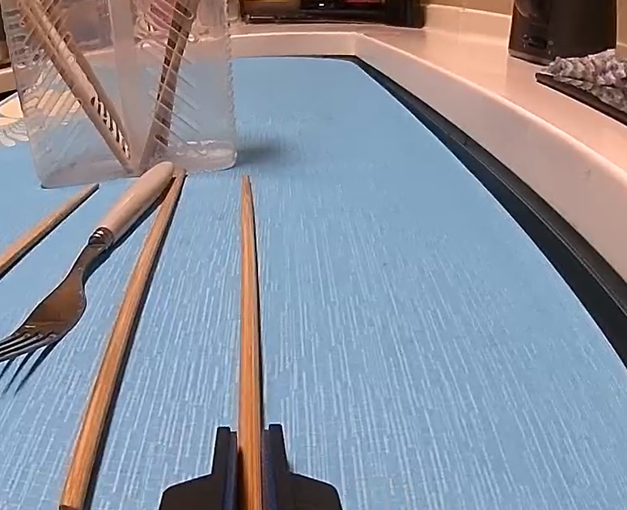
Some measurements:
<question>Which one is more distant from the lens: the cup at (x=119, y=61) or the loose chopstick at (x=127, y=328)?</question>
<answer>The cup</answer>
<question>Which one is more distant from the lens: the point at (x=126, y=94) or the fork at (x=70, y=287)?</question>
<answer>The point at (x=126, y=94)</answer>
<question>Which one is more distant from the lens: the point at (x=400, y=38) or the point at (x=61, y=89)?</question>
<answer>The point at (x=400, y=38)</answer>
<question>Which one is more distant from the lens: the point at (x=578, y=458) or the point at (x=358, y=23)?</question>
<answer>The point at (x=358, y=23)</answer>
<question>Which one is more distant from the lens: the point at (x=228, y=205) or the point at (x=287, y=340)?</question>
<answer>The point at (x=228, y=205)</answer>
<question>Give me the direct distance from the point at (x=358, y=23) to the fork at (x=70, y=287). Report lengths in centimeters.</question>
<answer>103.4 cm</answer>
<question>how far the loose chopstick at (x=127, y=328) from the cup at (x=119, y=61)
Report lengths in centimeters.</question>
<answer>19.4 cm</answer>
